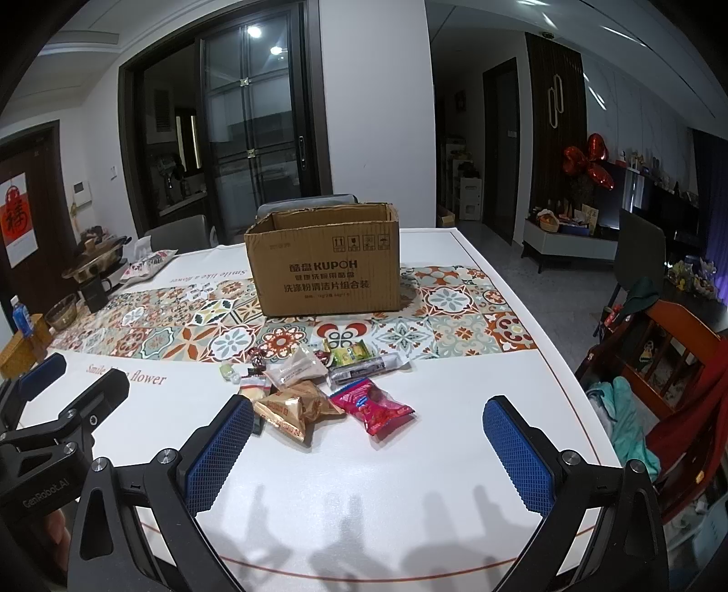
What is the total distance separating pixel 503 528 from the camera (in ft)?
0.567

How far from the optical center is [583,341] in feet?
4.516

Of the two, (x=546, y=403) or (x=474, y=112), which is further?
(x=474, y=112)

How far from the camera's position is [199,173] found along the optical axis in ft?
9.766

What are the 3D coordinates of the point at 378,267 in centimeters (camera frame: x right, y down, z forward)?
(1.5, -6.9, 41.5)

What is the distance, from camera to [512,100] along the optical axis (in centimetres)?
204.1

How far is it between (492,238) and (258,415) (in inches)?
126.44

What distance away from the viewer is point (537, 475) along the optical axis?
6.1 centimetres

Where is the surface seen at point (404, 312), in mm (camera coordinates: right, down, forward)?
(59, -2, 461)

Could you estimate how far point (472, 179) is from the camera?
3221 millimetres

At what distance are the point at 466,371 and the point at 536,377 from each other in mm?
100

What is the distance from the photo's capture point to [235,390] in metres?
0.334

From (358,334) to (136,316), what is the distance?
567 millimetres

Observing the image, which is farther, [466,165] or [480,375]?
[466,165]

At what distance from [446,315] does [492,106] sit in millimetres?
3578

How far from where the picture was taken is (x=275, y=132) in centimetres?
138.2

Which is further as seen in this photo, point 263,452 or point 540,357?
point 540,357

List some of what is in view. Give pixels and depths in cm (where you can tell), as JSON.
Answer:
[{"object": "clear pouch", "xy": [298, 366]}, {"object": "red packet", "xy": [373, 405], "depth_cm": 27.9}]
